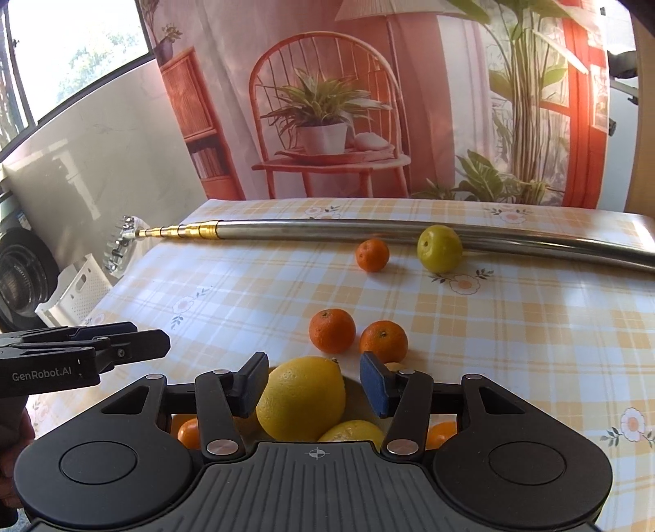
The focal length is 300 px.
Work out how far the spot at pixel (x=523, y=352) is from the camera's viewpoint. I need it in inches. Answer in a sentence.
Relative to the camera, the spot at pixel (x=523, y=352) sits at a depth of 8.0 inches.
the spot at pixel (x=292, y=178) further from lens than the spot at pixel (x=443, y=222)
yep
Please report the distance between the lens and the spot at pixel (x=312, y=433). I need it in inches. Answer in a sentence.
In this image, the depth of the spot at pixel (x=312, y=433) is roughly 6.5 inches.
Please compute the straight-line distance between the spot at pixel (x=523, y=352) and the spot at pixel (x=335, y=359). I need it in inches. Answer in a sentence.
The distance of the spot at pixel (x=523, y=352) from the spot at pixel (x=335, y=359) is about 6.3 inches.
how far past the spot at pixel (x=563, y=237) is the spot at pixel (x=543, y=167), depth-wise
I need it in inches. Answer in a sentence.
Along the optical axis, the spot at pixel (x=543, y=167) lies beyond the spot at pixel (x=563, y=237) by 9.8 inches.
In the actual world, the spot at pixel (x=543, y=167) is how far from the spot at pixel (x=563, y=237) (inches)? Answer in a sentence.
The distance from the spot at pixel (x=543, y=167) to the spot at pixel (x=563, y=237) is 15.8 inches.
